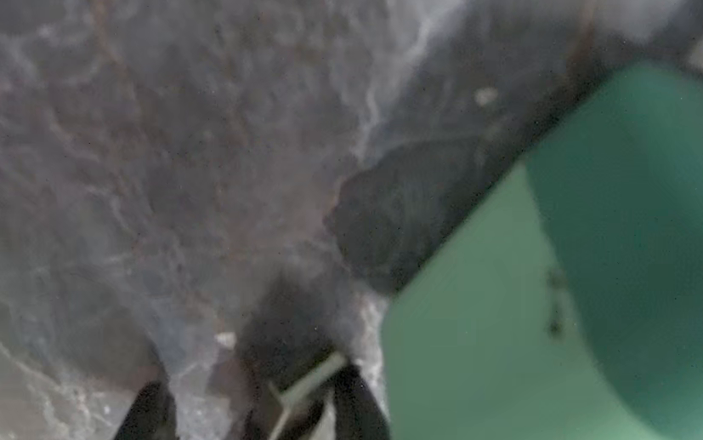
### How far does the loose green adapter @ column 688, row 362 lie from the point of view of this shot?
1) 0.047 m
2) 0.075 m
1

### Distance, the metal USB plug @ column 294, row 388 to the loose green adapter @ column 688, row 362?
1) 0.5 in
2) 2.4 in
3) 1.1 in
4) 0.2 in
2

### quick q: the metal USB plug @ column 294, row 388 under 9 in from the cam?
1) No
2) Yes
2

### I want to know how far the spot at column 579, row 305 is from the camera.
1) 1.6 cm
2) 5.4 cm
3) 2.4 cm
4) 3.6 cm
2

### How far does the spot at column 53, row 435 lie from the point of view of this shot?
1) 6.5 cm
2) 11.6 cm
2

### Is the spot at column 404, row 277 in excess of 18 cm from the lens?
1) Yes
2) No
2

